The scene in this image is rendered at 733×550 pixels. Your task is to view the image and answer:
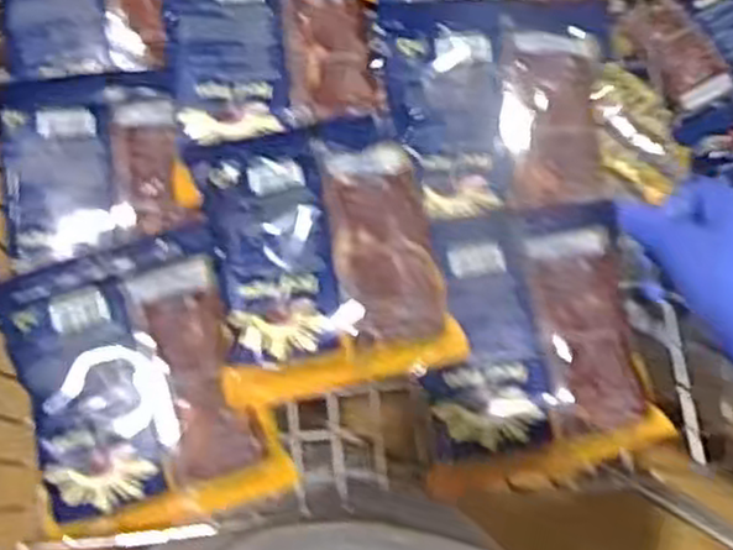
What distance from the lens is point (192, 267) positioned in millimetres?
586

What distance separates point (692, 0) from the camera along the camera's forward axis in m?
0.89

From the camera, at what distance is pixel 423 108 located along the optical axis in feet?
2.01

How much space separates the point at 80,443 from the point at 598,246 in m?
0.34

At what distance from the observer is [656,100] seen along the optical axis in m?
0.87

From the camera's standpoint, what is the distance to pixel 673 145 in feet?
2.89

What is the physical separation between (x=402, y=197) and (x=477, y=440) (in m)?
0.15

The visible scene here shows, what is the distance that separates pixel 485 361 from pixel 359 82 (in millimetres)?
196

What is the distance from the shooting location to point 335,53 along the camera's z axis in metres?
0.61

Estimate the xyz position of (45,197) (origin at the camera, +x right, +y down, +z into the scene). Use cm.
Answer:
(-19.5, -4.7, 57.1)

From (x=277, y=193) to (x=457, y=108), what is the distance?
0.418ft

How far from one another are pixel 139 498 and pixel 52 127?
0.23 m

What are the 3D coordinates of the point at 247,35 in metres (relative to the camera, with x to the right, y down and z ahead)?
(-0.078, -0.156, 0.614)

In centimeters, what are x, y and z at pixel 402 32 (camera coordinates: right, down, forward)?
(2.3, -15.9, 62.4)

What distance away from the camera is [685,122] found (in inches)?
34.38

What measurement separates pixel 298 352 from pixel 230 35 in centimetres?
21.0

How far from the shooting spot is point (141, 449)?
556mm

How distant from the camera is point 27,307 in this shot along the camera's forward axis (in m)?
0.56
